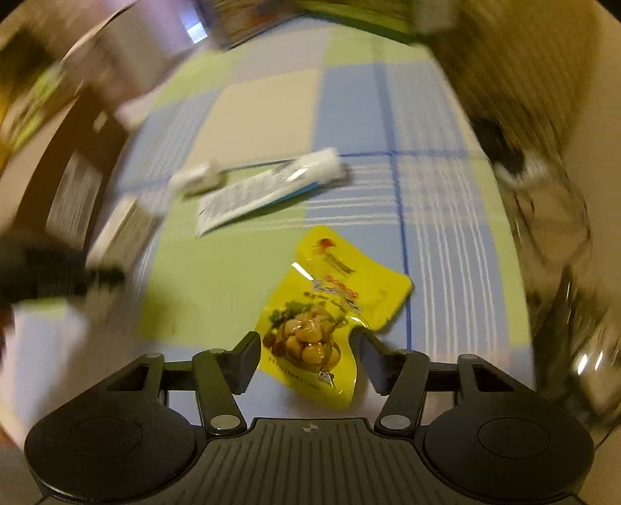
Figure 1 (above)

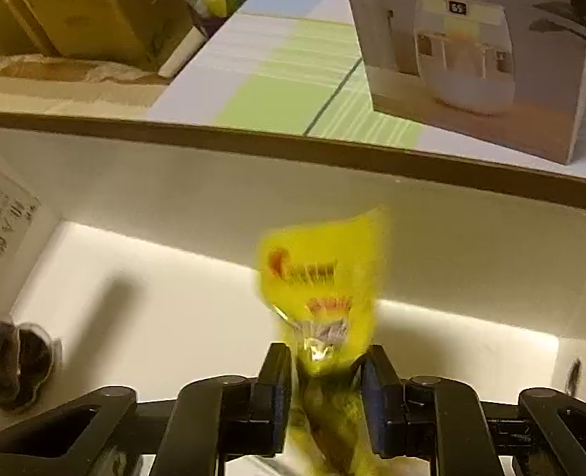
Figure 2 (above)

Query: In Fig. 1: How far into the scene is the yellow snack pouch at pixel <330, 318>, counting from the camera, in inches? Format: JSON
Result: {"answer_in": 7.0}
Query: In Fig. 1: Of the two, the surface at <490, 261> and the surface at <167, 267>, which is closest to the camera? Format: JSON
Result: {"answer": "surface at <490, 261>"}
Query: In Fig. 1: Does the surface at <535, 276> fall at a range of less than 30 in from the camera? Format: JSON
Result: {"answer": true}
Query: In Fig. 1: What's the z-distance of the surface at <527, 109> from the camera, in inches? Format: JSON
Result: {"answer_in": 17.3}
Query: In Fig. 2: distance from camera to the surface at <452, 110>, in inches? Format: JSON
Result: {"answer_in": 10.9}
